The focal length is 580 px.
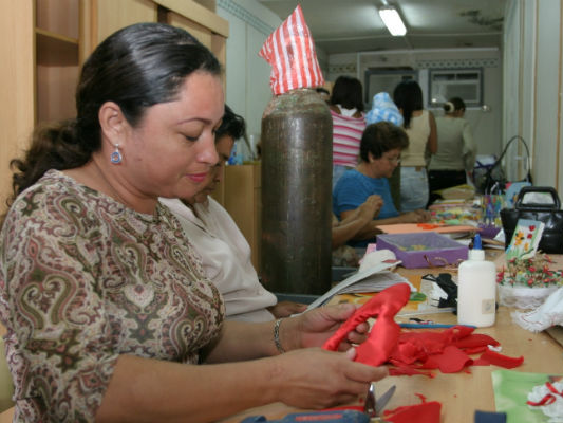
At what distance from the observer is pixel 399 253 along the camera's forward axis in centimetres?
216

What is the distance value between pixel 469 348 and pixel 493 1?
720 cm

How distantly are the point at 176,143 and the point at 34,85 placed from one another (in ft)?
5.30

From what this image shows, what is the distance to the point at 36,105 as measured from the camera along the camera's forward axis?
2641 mm

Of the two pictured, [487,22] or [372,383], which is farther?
[487,22]

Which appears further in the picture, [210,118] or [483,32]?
[483,32]

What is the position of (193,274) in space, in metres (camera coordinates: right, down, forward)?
(-0.20, 0.14, 1.31)

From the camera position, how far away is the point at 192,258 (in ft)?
4.54

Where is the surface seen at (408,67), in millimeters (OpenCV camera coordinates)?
(2370, -2695, 10816)

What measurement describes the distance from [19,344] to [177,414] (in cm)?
28

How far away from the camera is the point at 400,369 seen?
3.66 ft

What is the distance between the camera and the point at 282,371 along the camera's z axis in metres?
0.98

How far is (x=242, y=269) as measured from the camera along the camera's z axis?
2.00 m

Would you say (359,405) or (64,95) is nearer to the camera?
(359,405)

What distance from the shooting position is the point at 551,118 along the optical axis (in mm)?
3184

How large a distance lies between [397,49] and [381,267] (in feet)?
32.3

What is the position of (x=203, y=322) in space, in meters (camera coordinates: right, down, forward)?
(-0.16, 0.23, 1.22)

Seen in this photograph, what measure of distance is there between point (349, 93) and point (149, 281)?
3.63 metres

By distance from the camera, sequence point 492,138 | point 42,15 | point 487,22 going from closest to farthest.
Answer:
point 42,15
point 487,22
point 492,138

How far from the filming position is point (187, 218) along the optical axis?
74.7 inches

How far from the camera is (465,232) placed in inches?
111

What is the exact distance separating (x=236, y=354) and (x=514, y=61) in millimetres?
5966

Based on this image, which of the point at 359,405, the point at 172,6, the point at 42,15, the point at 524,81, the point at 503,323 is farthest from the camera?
the point at 524,81
